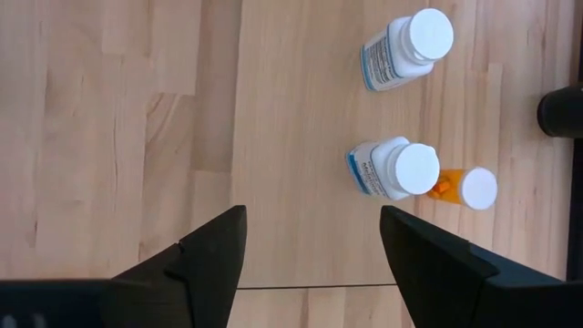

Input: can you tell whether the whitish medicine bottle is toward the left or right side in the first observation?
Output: right
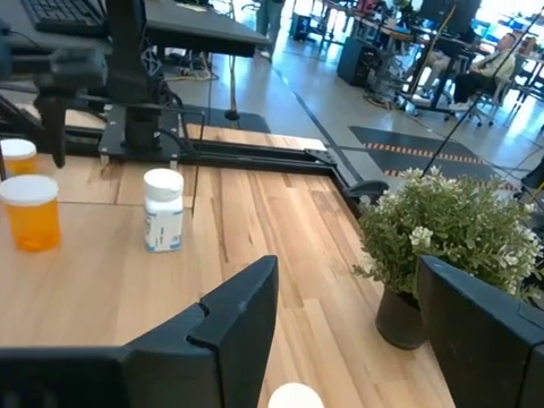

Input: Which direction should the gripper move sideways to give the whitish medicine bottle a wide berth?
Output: right
